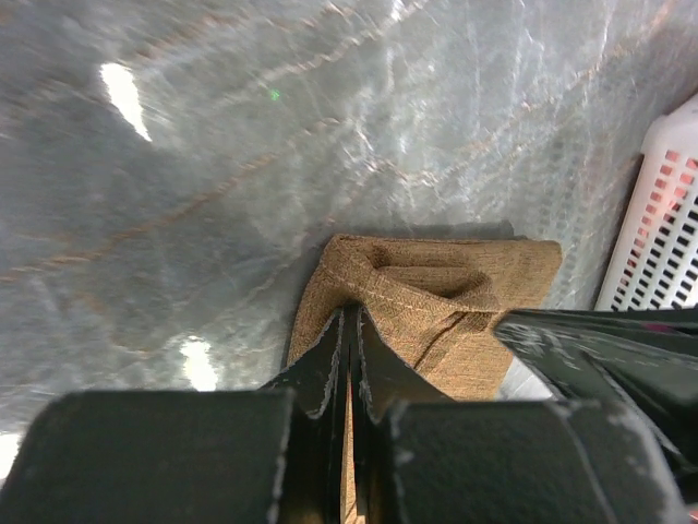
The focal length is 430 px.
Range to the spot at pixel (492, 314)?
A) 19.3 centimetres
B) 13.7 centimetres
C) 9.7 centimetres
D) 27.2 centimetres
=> A
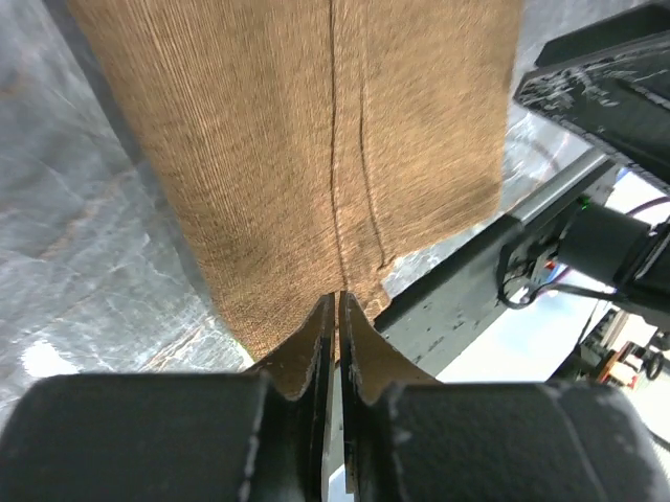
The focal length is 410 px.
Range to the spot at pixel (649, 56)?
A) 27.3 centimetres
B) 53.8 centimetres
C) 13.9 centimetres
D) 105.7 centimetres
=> C
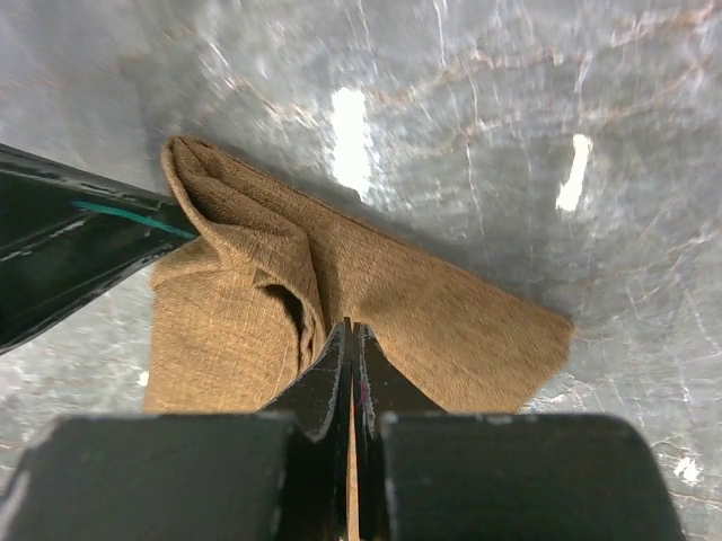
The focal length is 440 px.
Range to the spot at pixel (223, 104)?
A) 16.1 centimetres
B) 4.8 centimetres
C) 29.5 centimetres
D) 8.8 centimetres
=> A
